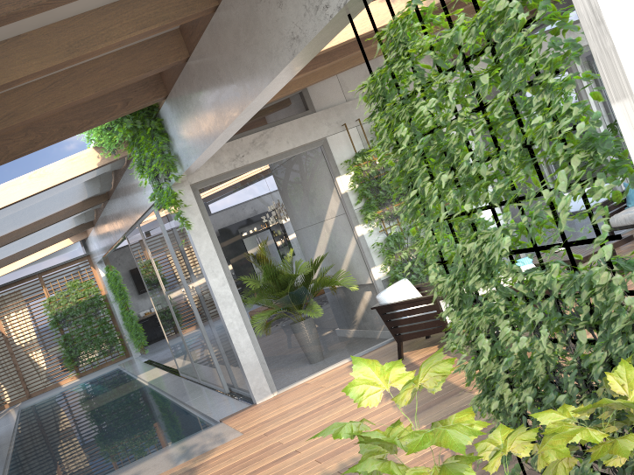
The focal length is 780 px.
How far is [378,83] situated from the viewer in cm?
391

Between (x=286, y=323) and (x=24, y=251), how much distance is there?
10291 millimetres

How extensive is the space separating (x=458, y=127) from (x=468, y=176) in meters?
0.24

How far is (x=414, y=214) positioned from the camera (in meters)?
4.03

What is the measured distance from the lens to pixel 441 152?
3.70 meters

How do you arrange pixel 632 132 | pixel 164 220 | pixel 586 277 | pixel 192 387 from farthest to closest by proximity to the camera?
pixel 192 387 → pixel 164 220 → pixel 586 277 → pixel 632 132

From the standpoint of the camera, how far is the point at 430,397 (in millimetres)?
6613

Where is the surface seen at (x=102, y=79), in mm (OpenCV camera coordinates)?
(-1734, -1278, 6228)

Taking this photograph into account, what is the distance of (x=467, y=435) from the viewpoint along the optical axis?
1409mm

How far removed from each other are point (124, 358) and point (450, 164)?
759 inches

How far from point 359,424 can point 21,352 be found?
70.2 feet

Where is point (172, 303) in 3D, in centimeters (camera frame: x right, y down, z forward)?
(-220, 102, 1181)

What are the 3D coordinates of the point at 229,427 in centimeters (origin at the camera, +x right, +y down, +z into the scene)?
(-94, 205, 834)

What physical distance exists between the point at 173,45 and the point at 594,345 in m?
4.47

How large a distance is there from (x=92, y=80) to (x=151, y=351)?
609 inches

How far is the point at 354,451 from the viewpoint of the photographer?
5.94 meters

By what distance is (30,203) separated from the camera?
10641 millimetres

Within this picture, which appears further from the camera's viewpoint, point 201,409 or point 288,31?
point 201,409

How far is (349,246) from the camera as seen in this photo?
31.5 ft

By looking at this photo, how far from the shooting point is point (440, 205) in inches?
158

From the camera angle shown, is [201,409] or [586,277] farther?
[201,409]

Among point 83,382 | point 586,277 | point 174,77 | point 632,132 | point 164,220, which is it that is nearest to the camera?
point 632,132

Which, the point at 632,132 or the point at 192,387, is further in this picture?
the point at 192,387
